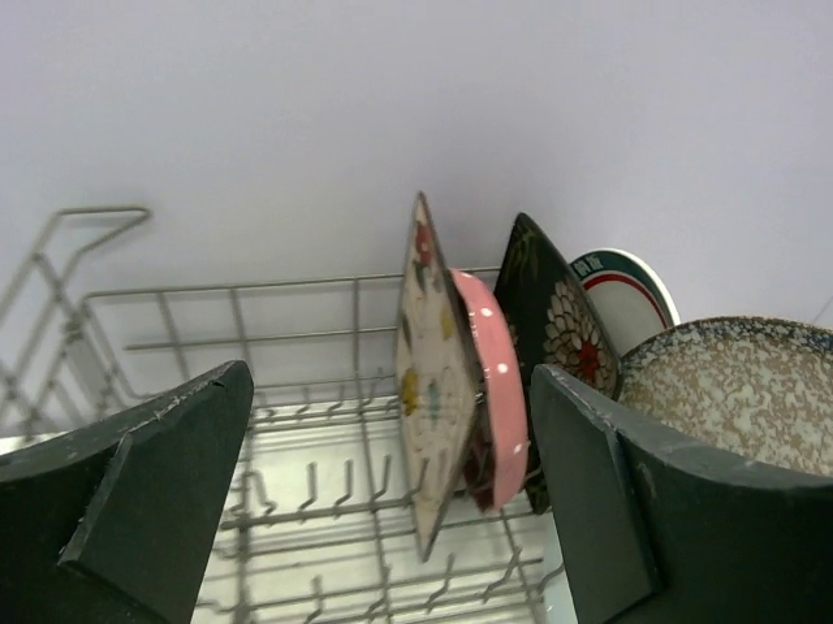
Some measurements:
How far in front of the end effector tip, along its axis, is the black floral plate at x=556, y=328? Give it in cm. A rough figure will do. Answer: 18
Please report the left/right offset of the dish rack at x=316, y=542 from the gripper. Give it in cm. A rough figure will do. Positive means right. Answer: -7
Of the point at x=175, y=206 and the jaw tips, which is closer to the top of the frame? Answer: the point at x=175, y=206
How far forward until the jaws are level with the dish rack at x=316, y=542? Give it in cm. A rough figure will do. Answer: 4
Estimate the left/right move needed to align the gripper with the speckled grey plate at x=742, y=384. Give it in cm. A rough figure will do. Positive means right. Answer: +20
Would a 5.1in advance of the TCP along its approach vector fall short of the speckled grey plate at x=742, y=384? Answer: no
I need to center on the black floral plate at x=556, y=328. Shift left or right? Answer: right
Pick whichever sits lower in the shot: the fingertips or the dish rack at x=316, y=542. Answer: the dish rack at x=316, y=542
